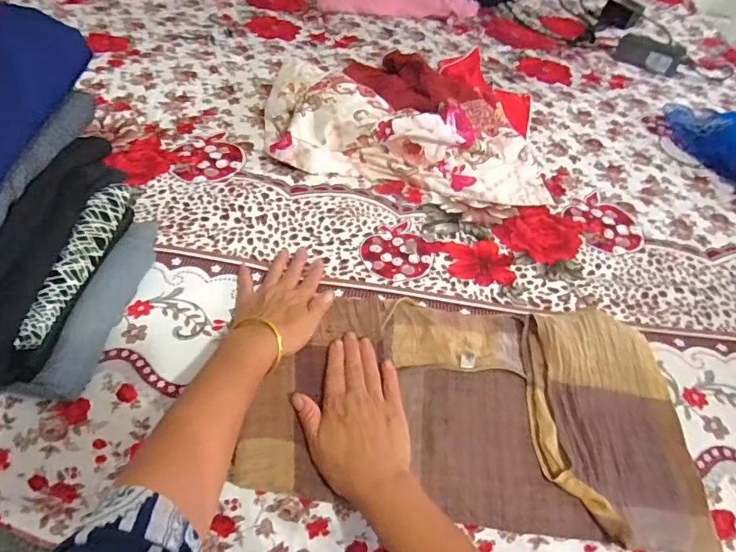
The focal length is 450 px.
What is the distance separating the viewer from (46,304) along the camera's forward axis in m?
0.369

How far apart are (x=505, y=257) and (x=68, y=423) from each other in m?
0.514

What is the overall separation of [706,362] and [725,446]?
100mm

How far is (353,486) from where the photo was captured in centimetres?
36.3

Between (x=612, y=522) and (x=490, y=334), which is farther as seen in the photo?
(x=490, y=334)

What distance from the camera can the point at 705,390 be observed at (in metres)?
0.500

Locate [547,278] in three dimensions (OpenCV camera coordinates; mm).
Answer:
(220, 3, 581)

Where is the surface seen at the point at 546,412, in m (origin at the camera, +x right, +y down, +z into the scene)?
(0.169, 0.131, 0.449)

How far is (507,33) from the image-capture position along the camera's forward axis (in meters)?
1.040

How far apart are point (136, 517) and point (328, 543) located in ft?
0.714

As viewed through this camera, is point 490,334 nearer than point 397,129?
Yes

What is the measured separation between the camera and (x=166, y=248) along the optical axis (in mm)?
517

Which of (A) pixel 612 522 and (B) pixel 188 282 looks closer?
(A) pixel 612 522

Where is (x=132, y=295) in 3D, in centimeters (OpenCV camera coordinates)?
(-25.7, 2.1, 47.1)

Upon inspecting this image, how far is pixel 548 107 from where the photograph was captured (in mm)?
855

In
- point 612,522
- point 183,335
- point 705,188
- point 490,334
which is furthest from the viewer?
point 705,188

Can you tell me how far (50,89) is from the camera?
1.281ft

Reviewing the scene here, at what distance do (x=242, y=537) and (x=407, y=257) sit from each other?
34.7 cm

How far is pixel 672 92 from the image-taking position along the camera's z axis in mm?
930

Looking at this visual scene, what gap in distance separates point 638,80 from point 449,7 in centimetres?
41.7

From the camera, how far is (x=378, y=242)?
0.578 m

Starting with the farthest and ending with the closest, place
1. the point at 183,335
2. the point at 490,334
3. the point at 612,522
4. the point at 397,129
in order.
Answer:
the point at 397,129, the point at 490,334, the point at 183,335, the point at 612,522

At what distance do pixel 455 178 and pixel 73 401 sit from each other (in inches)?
21.13
